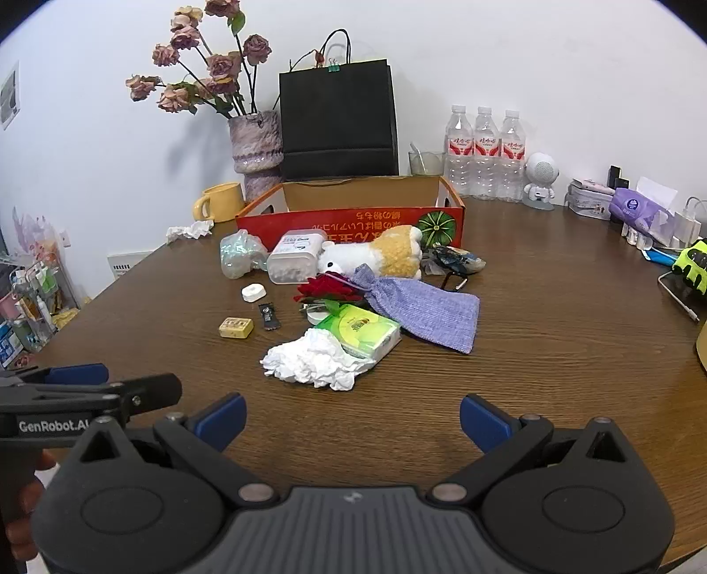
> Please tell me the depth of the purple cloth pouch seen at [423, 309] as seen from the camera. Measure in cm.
31.4cm
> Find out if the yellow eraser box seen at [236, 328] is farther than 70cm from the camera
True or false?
false
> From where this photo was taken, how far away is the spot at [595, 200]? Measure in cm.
58.9cm
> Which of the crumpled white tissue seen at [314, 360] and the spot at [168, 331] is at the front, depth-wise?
the crumpled white tissue seen at [314, 360]
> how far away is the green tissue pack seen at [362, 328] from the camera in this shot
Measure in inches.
11.5in
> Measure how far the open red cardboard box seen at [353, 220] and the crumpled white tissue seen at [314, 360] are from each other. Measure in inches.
9.8in
